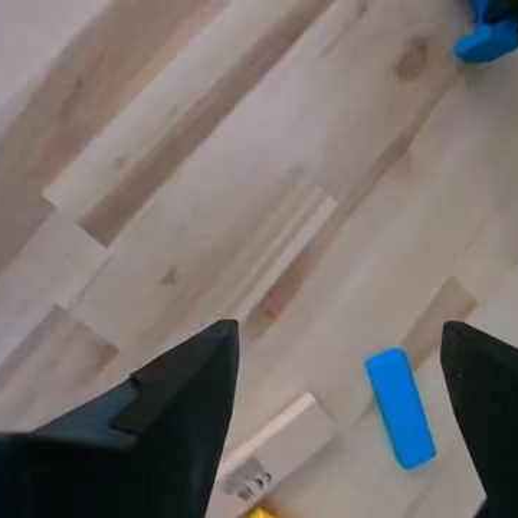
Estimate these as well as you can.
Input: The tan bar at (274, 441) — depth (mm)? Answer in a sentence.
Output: The distance between the lens and the tan bar at (274, 441) is 286 millimetres.
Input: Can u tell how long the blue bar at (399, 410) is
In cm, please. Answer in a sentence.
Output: The estimated length of the blue bar at (399, 410) is 8.2 centimetres.
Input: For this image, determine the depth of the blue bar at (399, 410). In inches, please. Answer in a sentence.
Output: The distance from the camera to the blue bar at (399, 410) is 12.0 inches.
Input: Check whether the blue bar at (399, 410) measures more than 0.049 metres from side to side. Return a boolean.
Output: False
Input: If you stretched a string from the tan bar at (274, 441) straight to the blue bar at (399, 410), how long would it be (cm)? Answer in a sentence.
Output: As the crow flies, the tan bar at (274, 441) to the blue bar at (399, 410) is 8.4 centimetres.
